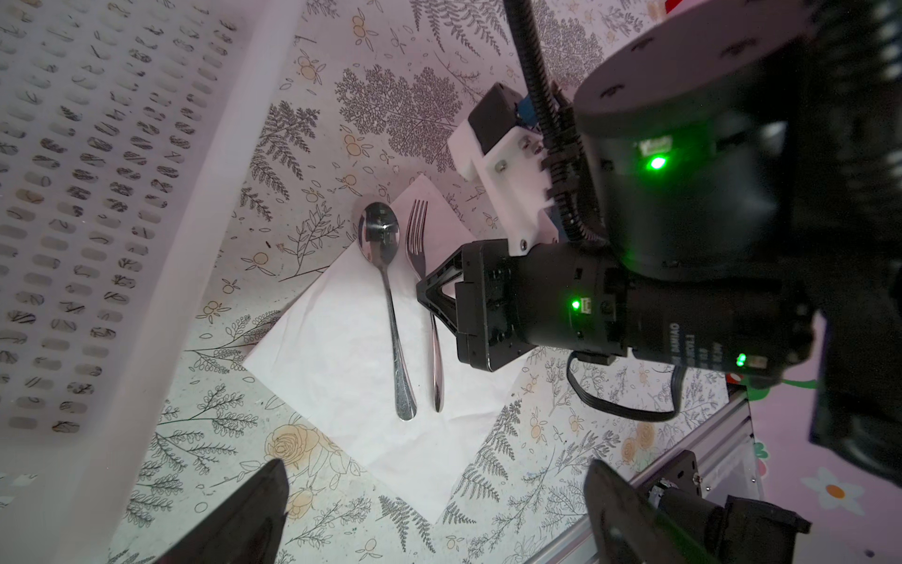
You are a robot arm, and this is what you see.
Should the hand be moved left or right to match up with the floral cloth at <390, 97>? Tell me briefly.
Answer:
Horizontally, the floral cloth at <390, 97> is offset from the gripper to the left.
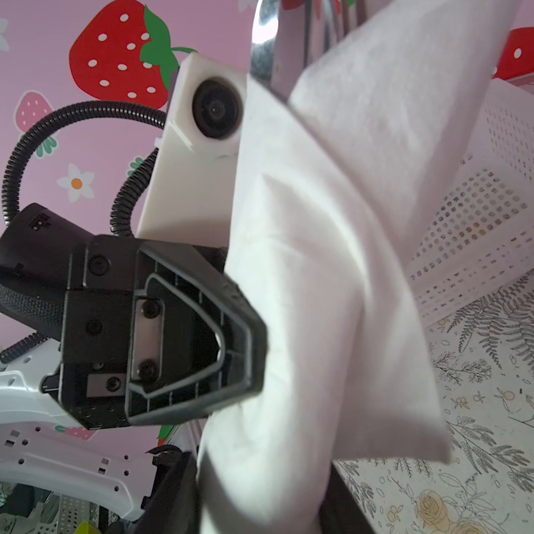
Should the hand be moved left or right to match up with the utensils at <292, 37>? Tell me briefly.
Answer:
Horizontally, the utensils at <292, 37> is offset from the gripper to the right.
